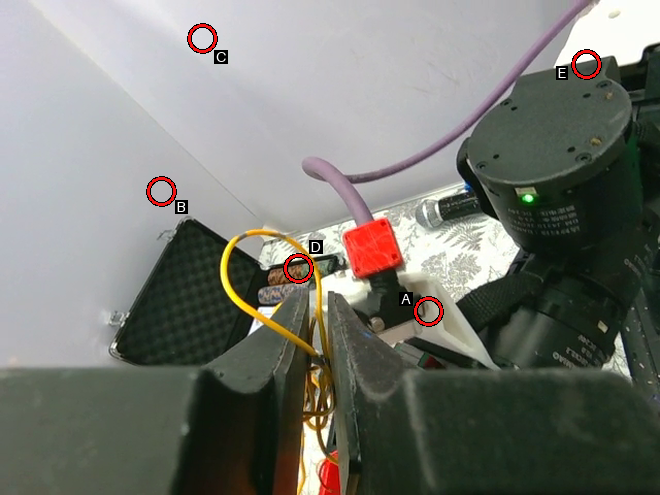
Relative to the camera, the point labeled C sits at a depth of 26.7 inches.
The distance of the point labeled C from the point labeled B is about 12.5 inches.
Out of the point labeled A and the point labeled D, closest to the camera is the point labeled A.
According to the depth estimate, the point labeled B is 33.3 inches from the camera.
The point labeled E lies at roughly 6.2 inches from the camera.
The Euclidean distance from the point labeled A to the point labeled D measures 26.3 inches.
